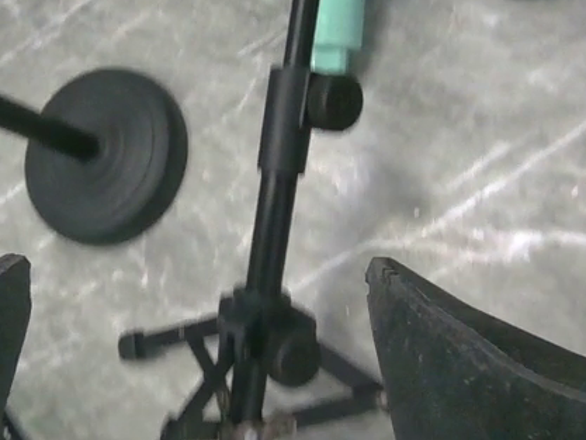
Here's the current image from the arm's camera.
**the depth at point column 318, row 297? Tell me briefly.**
Close to 0.309 m.

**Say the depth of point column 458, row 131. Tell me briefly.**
Around 0.301 m.

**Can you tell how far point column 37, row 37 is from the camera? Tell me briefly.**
0.398 m or so.

